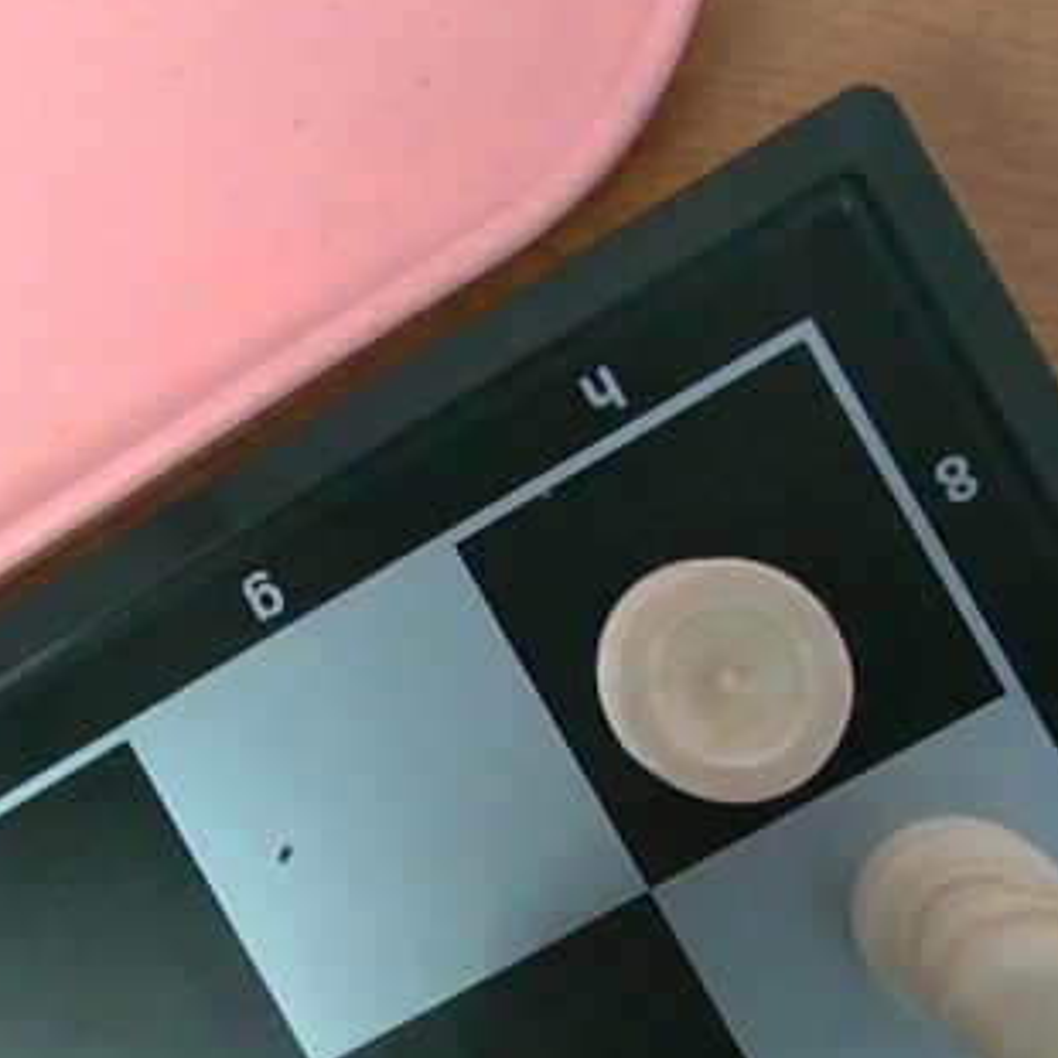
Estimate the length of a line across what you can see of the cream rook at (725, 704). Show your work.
Real span ~ 1.4 cm
Opposite edges: (725, 558), (725, 803)
Span in pixels = 803 - 558 = 245 px
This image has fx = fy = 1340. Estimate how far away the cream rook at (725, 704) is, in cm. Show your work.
Depth = focal length * real span / span in pixels = 1340 * 1.4 / 245 = 7.7 cm
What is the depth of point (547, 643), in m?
0.107
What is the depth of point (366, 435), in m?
0.108
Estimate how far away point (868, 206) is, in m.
0.102
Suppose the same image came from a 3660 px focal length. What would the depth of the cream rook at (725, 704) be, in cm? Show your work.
Depth = focal length * real span / span in pixels = 3660 * 1.4 / 245 = 20.9 cm
